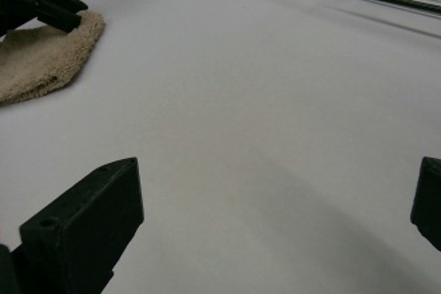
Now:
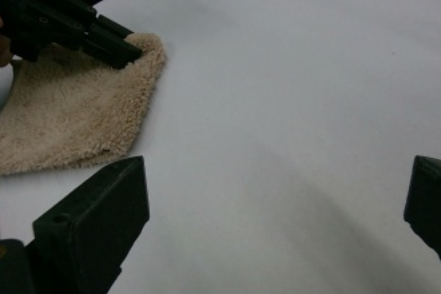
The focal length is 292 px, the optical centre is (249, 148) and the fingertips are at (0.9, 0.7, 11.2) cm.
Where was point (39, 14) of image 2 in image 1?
out of view
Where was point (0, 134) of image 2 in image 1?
out of view
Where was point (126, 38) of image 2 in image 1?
[76, 12]
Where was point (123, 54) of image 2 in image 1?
[67, 18]
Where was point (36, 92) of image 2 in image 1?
[10, 56]
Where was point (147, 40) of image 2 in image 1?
[90, 14]
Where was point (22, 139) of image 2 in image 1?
out of view
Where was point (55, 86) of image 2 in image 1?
[24, 51]
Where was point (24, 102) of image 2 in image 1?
[1, 63]
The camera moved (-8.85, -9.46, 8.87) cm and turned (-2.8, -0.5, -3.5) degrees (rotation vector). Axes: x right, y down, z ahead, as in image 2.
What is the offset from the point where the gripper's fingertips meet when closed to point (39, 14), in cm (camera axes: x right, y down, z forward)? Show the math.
Same point in image 1: out of view, so can't triangulate
Depth by eye ≈ 20.3 cm
Right of the camera ≈ -14.8 cm
Down from the camera ≈ -9.4 cm
Offset = (right, down, depth) - fingertips = (-14.8, -9.4, 20.3) - (0.9, 0.7, 11.2) = (-15.7, -10.1, 9.1) cm
Would closing now pinch that exact spot? no
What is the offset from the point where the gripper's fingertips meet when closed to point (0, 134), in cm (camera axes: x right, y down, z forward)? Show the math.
Same point in image 1: out of view, so can't triangulate
Depth by eye ≈ 22.6 cm
Right of the camera ≈ -19.5 cm
Down from the camera ≈ -1.1 cm
Offset = (right, down, depth) - fingertips = (-19.5, -1.1, 22.6) - (0.9, 0.7, 11.2) = (-20.4, -1.8, 11.4) cm
Would closing now pinch that exact spot? no
